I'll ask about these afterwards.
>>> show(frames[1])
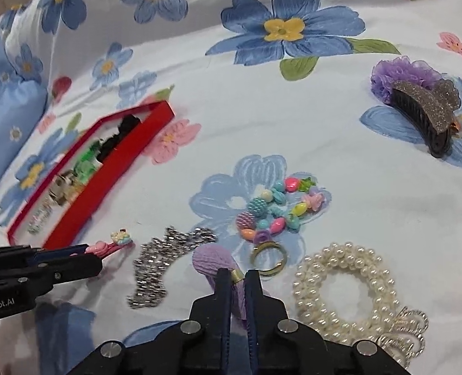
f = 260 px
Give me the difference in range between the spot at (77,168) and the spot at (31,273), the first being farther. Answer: roughly 24.5 cm
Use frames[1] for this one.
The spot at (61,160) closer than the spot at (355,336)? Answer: no
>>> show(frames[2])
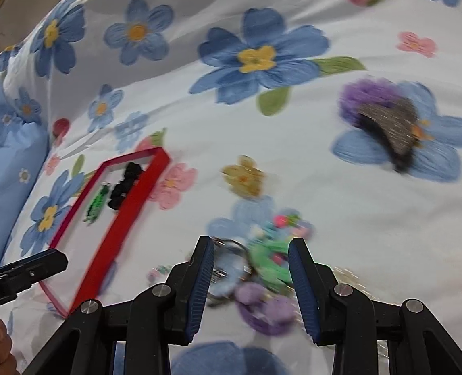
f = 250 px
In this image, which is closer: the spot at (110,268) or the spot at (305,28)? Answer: the spot at (110,268)
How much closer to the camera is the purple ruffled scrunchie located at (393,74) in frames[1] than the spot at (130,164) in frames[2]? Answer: 15.9 cm
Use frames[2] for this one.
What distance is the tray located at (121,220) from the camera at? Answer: roughly 30.8 cm
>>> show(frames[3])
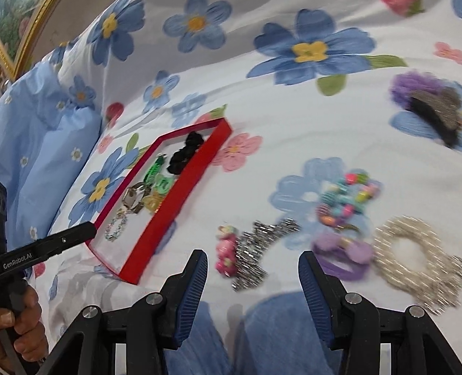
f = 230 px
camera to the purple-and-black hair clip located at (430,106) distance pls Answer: roughly 17.0 cm
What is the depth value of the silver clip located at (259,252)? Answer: roughly 20.2 cm
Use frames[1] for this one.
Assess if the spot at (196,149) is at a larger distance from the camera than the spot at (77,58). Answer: no
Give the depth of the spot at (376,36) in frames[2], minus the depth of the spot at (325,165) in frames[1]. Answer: 14.4 cm
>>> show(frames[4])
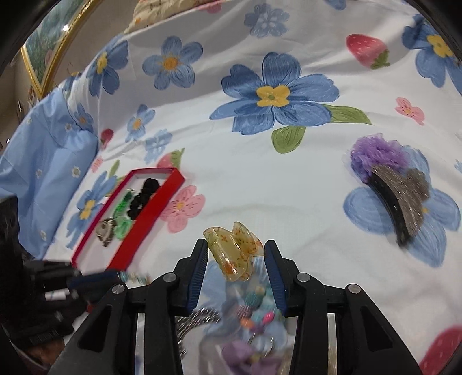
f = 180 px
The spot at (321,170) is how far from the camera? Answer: roughly 20.2 cm
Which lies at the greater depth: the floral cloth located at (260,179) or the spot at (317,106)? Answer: the spot at (317,106)
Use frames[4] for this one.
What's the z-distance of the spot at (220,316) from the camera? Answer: roughly 14.2 cm
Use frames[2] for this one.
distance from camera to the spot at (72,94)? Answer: roughly 59.4 cm
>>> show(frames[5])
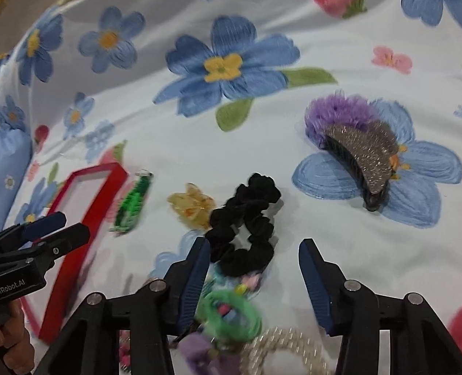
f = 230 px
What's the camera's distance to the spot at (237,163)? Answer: roughly 24.4 cm
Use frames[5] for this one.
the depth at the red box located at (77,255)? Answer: roughly 23.5 cm
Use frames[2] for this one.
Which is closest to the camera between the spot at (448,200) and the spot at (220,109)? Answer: the spot at (448,200)
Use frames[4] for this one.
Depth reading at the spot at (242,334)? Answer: roughly 12.4 cm
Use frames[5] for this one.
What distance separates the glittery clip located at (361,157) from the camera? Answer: roughly 16.2 cm
